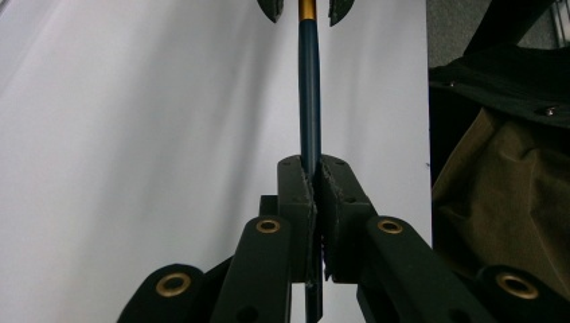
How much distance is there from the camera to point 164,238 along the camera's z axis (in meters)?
0.167

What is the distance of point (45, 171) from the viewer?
17.7cm

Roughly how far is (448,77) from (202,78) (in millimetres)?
323

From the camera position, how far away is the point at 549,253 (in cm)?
22.8

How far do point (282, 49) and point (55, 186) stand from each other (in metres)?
0.173

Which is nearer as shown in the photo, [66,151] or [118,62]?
[66,151]

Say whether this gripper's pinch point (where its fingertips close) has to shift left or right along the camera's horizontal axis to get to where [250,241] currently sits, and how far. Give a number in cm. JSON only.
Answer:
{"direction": "left", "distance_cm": 1.7}

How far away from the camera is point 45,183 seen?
0.572 feet

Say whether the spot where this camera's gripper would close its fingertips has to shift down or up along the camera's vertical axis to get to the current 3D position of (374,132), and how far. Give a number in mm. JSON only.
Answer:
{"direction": "up", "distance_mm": 27}

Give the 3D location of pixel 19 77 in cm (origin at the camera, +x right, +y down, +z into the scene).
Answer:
(-18.1, -5.8, 19.8)

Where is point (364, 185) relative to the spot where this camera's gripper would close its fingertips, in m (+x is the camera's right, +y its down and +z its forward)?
(0.041, 0.007, 0.070)

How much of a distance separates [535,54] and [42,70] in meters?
0.491

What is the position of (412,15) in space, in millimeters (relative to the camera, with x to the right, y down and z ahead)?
(102, -117, 232)

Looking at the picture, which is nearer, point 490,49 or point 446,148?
point 446,148

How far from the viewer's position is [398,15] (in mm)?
231

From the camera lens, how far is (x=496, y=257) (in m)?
0.237

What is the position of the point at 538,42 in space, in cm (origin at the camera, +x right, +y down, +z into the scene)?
(98.3, -46.3, 112.6)

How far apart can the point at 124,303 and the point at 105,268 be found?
0.022 m

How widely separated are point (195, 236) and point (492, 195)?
247mm

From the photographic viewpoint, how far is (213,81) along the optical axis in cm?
20.3

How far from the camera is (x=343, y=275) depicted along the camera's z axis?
0.079 m

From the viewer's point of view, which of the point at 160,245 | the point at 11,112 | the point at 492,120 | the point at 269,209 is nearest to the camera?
the point at 269,209

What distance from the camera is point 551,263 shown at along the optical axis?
8.84 inches

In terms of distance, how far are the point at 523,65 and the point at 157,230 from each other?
428mm

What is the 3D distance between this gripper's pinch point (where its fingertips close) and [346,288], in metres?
0.084

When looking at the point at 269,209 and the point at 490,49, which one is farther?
the point at 490,49

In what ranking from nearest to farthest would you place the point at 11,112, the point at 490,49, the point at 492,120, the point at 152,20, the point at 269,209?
the point at 269,209 → the point at 11,112 → the point at 152,20 → the point at 492,120 → the point at 490,49
